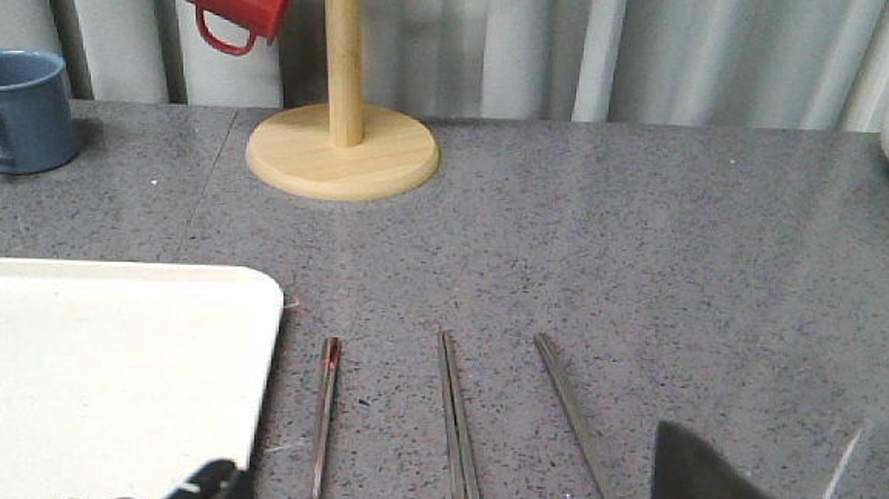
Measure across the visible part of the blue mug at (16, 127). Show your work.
Actual span ~ 9.2 cm
Edge pixels: (5, 49), (23, 173)
Apparent span = sqrt((23 - 5)**2 + (173 - 49)**2) = 125 px
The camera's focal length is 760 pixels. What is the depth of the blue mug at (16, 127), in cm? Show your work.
Depth = focal length * actual span / apparent span = 760 * 9.2 / 125 = 55.9 cm
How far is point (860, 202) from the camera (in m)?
0.587
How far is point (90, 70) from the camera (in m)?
0.643
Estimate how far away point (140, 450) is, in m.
0.351
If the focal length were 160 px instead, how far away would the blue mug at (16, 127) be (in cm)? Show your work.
Depth = focal length * actual span / apparent span = 160 * 9.2 / 125 = 11.8 cm
